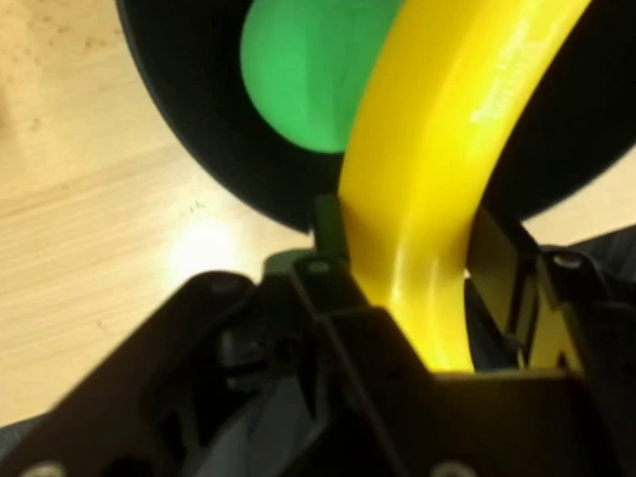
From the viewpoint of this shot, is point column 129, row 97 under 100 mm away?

No.

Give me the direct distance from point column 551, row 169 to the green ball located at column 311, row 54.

96 mm.

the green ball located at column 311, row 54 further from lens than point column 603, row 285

Yes.

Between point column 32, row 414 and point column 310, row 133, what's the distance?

240 mm.

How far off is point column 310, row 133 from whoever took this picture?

189 mm.

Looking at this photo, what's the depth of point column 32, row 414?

325 mm.

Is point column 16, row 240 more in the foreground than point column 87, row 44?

No.

